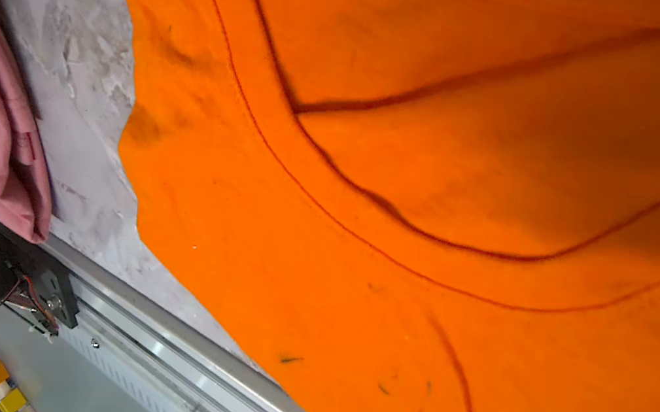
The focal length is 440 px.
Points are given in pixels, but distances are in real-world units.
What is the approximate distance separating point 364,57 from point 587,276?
3.21 inches

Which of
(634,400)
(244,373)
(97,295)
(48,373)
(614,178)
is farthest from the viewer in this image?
(48,373)

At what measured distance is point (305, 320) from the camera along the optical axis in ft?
0.634

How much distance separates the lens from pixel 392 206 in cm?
14.6

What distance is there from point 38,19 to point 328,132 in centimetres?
20.5

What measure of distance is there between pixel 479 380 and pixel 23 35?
298 mm

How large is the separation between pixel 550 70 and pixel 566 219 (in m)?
0.036

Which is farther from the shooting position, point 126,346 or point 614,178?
point 126,346

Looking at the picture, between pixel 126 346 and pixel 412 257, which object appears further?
pixel 126 346

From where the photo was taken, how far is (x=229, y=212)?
0.625ft

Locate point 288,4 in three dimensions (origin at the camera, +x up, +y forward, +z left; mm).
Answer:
(59, 135, 13)

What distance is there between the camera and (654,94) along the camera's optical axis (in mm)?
96

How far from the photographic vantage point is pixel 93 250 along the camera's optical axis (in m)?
0.330

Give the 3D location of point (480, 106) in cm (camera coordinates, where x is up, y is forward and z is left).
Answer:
(2.4, 11.5, -3.8)

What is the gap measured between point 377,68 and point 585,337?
0.296ft

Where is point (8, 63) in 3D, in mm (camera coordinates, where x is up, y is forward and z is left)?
(83, 260, 201)

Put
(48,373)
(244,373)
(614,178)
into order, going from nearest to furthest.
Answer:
(614,178), (244,373), (48,373)

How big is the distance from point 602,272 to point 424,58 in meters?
0.068

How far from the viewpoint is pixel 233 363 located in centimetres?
28.3

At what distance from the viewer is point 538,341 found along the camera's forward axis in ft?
0.439

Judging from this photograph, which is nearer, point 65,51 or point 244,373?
point 65,51

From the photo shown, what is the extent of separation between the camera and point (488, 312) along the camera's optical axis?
0.139 metres

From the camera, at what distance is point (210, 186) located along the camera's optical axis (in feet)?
0.618
